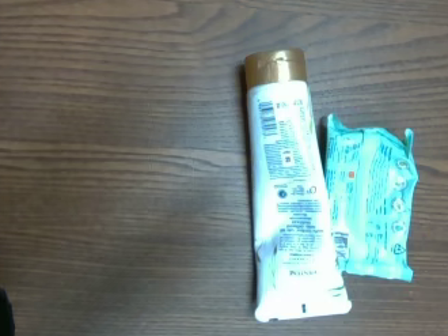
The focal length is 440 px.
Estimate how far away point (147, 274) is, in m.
0.358
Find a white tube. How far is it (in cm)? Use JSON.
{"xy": [299, 282], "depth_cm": 34.0}
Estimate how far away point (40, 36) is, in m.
0.353
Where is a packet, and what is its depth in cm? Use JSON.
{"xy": [372, 177], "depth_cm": 35.6}
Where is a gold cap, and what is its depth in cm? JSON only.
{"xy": [278, 65], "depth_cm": 33.1}
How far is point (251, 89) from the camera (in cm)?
34.1
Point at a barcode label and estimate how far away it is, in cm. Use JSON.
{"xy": [266, 108], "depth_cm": 33.2}
